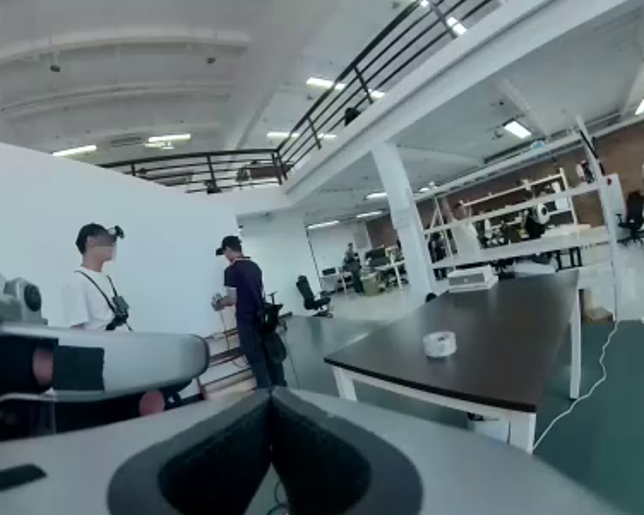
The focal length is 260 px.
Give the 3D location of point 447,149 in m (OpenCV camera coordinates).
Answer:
(2.695, -2.245, 5.222)

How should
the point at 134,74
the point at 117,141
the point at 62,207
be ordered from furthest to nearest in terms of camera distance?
1. the point at 117,141
2. the point at 134,74
3. the point at 62,207

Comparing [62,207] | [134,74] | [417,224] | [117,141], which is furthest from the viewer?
[117,141]

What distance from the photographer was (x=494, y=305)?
1211mm

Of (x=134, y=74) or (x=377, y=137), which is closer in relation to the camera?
(x=377, y=137)

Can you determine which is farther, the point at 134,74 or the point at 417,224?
the point at 134,74

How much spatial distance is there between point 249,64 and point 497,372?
7.04 meters

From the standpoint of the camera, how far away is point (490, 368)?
0.69 meters

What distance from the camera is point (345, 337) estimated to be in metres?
4.01

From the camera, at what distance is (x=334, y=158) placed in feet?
13.58

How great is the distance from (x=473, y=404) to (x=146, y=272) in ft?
9.15

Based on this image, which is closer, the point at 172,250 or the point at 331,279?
the point at 172,250

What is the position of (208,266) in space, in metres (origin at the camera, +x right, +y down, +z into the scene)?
(-1.298, 0.094, 2.783)

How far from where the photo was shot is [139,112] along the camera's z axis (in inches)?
212.19

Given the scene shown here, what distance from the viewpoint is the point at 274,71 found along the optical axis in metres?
4.76

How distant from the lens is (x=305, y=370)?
303.7 cm

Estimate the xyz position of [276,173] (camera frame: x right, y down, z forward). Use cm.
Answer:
(-95.7, -185.7, 553.1)

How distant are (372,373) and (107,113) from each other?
26.496 ft

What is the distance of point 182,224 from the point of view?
8.716ft

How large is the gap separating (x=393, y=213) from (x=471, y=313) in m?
2.47

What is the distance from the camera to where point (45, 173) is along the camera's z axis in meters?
1.64

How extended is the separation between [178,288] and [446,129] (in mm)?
4706

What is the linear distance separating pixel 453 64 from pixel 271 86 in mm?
4049
